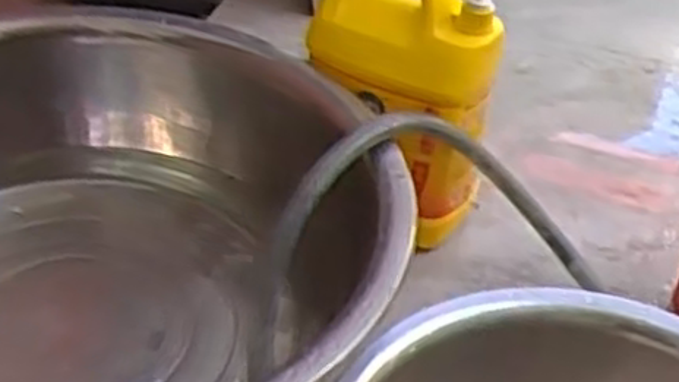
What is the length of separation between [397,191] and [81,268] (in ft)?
1.052

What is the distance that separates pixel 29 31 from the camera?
94.6 cm

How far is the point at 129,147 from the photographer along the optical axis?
3.211ft

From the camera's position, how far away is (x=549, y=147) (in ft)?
4.352

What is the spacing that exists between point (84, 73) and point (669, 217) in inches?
27.35

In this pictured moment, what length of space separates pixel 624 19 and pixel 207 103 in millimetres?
850

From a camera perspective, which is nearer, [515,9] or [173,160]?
[173,160]

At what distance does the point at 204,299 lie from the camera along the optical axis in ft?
3.498

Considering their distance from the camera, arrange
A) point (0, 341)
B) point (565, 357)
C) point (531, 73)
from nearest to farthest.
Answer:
point (565, 357) → point (0, 341) → point (531, 73)

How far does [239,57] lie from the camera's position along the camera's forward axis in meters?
1.014

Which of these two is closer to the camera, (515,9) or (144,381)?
(144,381)

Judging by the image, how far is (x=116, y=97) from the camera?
95.6 centimetres

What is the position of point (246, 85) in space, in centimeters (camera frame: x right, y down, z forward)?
(-8.9, -10.1, 102.1)

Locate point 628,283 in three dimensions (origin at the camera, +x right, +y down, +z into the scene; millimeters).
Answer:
(324, 103, 1176)

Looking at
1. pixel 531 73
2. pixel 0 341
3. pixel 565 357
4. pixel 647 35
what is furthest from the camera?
pixel 647 35

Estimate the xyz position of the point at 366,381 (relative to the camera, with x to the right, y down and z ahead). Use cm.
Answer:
(2.1, 14.7, 81.1)

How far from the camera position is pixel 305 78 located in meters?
1.067

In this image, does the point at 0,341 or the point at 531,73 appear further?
the point at 531,73

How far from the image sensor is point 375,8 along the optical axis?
103.6cm

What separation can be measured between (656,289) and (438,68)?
393 mm

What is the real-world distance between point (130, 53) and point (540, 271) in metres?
0.511

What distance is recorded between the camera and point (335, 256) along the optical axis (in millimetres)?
991

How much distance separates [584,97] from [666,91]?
0.137 metres
